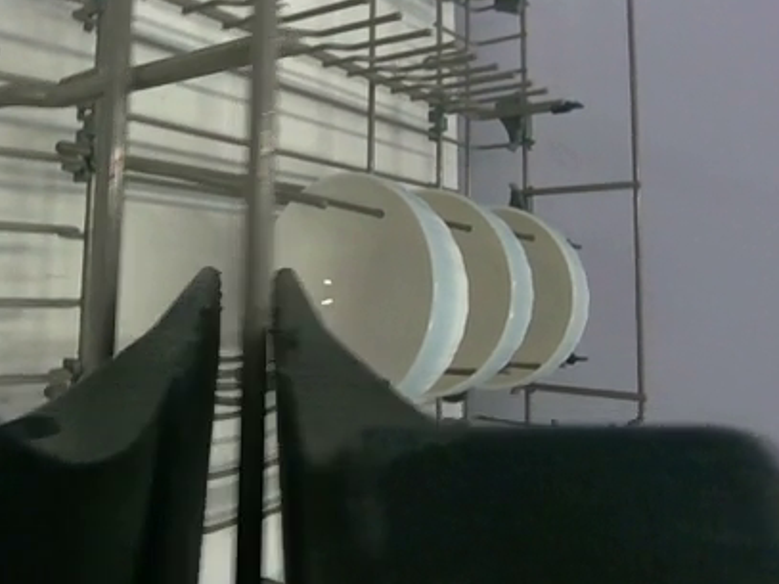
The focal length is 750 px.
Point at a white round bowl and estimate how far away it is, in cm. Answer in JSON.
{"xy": [494, 263], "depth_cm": 38.2}
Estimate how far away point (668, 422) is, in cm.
56.5
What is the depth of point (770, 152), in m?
0.54
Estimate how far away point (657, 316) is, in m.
0.58
